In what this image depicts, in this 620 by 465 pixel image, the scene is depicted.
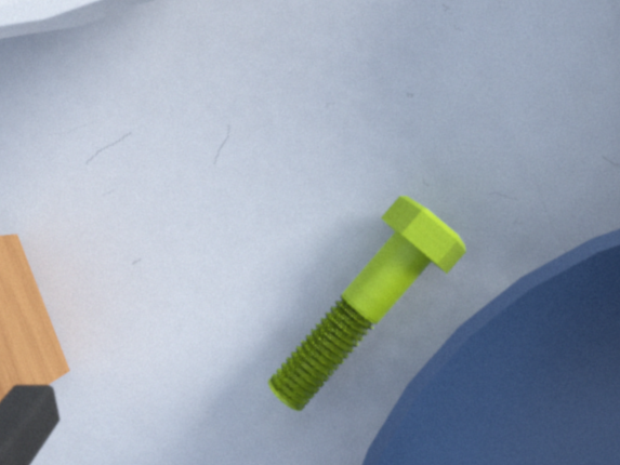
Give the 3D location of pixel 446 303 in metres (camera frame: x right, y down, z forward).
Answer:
(0.036, 0.019, 0.153)

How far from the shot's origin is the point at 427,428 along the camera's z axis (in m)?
0.130

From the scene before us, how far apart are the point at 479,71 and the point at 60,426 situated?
0.486ft

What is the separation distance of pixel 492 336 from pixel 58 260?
11.3cm

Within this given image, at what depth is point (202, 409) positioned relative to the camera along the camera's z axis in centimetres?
15.7

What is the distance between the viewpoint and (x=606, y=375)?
5.82 inches

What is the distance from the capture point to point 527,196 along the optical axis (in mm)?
151

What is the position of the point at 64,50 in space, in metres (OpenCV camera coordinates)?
(-0.065, -0.048, 0.154)

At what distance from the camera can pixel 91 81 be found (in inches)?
6.06

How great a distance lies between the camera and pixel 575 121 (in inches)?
5.88

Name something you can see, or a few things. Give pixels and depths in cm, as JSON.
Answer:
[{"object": "bolt", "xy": [368, 299], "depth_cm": 13.9}]

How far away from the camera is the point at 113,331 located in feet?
0.515

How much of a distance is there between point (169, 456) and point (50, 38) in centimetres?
11.7

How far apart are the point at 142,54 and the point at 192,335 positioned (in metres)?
0.076

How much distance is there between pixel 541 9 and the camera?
14.8 cm
